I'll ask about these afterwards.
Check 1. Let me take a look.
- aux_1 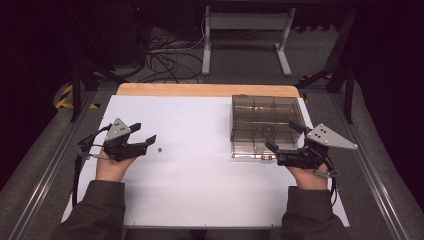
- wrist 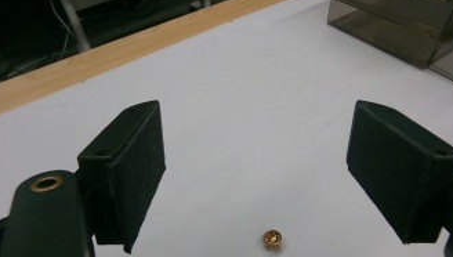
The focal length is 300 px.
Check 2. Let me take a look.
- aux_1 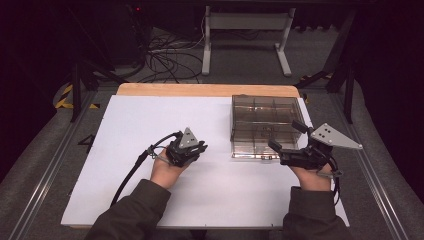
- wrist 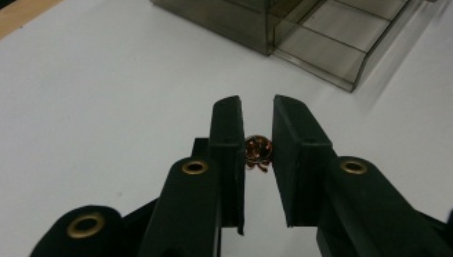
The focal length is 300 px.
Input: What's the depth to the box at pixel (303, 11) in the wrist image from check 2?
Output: Estimated at 22.6 cm.
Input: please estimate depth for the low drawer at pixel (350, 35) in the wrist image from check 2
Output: Maybe 22.1 cm.
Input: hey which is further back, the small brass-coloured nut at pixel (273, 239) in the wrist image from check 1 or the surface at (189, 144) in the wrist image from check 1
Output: Probably the surface at (189, 144) in the wrist image from check 1.
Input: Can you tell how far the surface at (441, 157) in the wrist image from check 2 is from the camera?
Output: Looks like 15.7 cm.
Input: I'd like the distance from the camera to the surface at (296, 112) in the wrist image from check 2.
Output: 9.8 cm from the camera.
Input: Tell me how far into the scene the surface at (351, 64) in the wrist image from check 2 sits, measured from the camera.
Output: I'd estimate 18.0 cm.
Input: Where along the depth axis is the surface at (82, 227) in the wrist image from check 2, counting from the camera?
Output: It's roughly 6.1 cm from the lens.
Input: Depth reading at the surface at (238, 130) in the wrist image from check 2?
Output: Close to 8.7 cm.
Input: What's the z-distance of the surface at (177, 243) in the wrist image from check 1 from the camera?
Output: Roughly 19.4 cm.
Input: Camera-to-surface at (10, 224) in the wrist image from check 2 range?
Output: It's 17.3 cm away.
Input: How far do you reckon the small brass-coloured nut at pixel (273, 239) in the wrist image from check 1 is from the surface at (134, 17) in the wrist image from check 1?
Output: Roughly 211.0 cm in a straight line.
